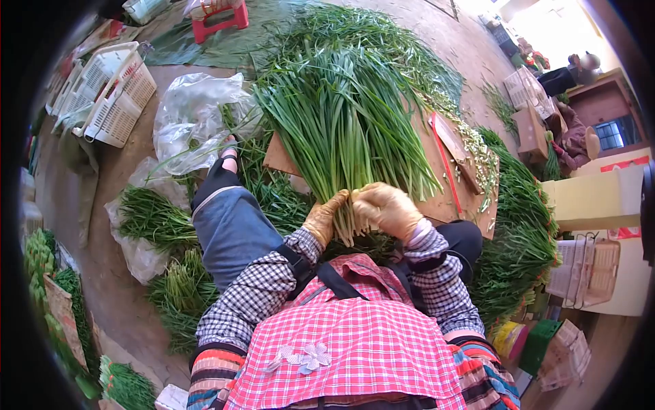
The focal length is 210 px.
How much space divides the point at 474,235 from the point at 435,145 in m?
0.28

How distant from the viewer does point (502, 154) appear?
2.859ft

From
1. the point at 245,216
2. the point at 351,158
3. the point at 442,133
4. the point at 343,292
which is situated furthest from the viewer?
the point at 442,133

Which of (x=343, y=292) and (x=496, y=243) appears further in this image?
(x=496, y=243)

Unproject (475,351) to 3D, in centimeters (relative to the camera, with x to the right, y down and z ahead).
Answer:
(17.4, 17.6, 17.9)

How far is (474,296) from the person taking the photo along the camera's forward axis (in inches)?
30.96

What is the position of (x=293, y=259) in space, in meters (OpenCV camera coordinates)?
(-0.079, 0.080, 0.358)

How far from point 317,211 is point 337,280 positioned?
0.14 metres

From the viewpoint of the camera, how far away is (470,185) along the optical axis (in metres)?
0.57

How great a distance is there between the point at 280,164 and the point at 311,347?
358 millimetres

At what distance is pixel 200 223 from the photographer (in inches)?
12.73

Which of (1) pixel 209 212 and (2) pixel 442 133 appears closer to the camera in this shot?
(1) pixel 209 212

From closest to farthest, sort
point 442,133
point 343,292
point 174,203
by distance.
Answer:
1. point 343,292
2. point 442,133
3. point 174,203

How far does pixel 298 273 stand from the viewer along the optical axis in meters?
0.37

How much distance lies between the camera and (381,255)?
0.76 m

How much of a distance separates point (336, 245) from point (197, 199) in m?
0.42

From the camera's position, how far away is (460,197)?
56.4 cm

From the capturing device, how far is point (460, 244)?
0.46 meters

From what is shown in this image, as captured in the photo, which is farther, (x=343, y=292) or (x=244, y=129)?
(x=244, y=129)

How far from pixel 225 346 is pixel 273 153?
37.8 centimetres

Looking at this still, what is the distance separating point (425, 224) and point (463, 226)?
245mm

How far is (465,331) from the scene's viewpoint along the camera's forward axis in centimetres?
24.9

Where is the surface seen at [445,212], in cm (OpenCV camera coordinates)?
(30.5, -0.2, 54.2)
